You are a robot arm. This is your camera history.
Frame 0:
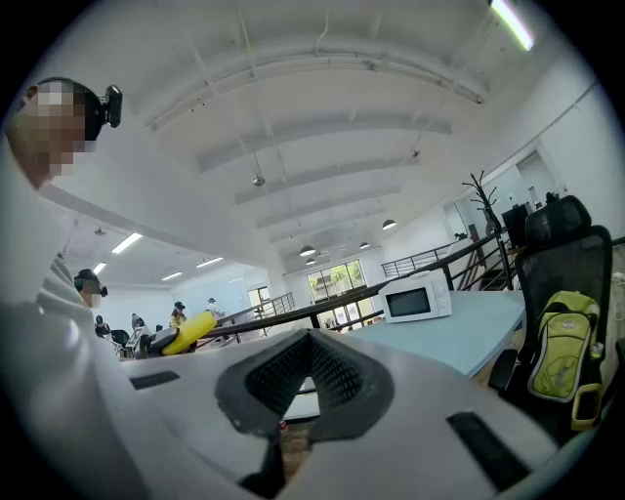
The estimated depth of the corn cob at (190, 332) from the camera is 0.25 meters.
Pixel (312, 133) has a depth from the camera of 2.09 meters.
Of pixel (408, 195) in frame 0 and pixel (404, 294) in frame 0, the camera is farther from pixel (408, 195) in frame 0.
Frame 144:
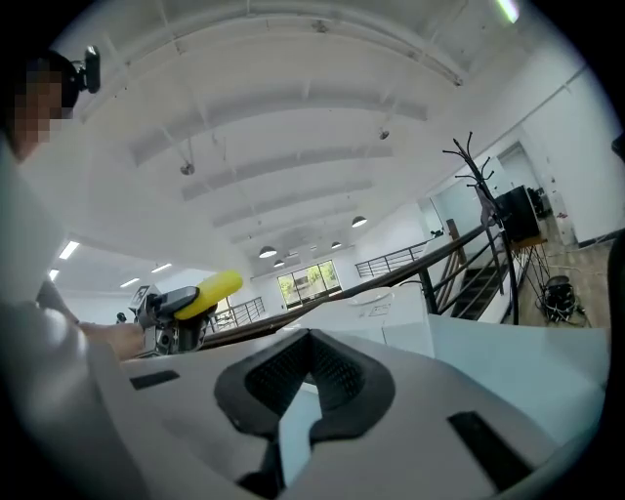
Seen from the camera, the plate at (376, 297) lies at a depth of 0.44 meters.
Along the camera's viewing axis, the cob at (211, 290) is 0.24 meters out.
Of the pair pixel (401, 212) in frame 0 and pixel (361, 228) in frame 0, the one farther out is pixel (361, 228) in frame 0.
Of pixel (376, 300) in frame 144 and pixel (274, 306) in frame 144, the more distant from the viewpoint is pixel (274, 306) in frame 144.
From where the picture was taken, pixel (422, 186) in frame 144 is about 3.23 meters away.
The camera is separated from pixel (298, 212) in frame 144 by 5.07 meters.
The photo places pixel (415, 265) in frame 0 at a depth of 5.49 meters.
